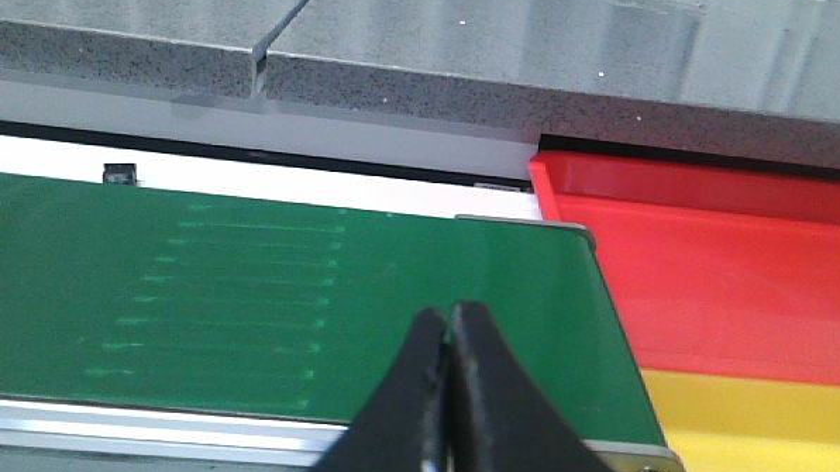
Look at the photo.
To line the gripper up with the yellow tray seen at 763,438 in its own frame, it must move 178 millimeters down.
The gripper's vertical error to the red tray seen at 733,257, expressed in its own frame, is 169 millimeters down.
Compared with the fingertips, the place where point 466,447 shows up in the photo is lower.
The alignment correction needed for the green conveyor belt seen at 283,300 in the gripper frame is 74 millimeters left and 87 millimeters down.
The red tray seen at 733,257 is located 448 millimeters from the end effector's fingertips.
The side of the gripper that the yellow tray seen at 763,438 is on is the right.
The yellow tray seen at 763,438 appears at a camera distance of 350 millimeters.
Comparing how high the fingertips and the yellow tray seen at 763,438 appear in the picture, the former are higher.
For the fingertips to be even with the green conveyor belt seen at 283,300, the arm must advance 162 millimeters.
